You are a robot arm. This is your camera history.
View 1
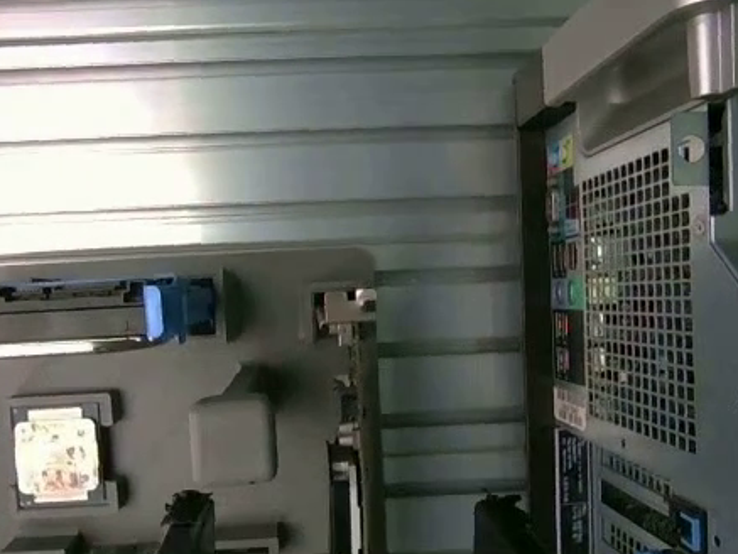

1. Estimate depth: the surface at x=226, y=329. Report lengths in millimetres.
325 mm
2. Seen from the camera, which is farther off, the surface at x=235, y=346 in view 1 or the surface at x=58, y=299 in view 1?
The surface at x=235, y=346 in view 1
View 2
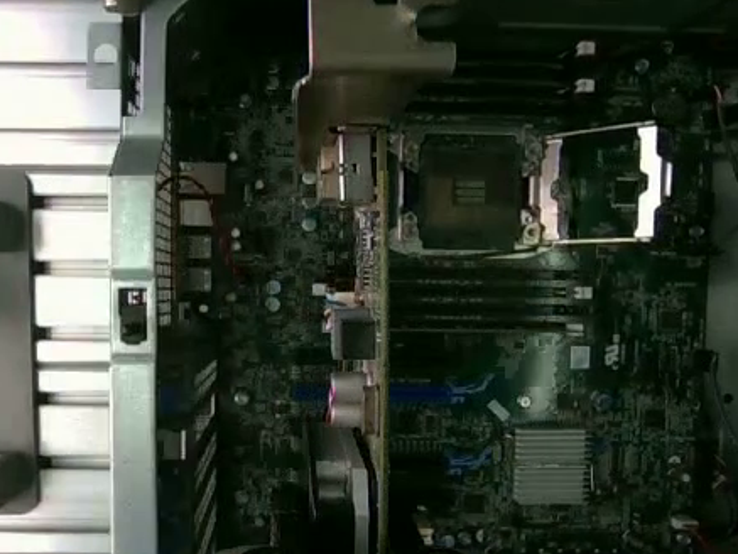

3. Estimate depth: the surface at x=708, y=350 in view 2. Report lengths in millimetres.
403 mm
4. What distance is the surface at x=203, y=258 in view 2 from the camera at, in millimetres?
362 mm
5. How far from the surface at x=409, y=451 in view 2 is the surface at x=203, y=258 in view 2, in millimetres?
163 mm
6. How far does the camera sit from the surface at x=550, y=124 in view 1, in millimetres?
355 mm
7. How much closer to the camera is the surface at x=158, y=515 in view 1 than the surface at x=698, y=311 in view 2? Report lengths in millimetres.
58 mm
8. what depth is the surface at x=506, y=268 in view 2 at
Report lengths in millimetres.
393 mm
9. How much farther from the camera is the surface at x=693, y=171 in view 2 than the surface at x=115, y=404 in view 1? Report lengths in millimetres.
63 mm
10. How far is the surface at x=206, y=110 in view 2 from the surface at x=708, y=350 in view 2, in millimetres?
322 mm
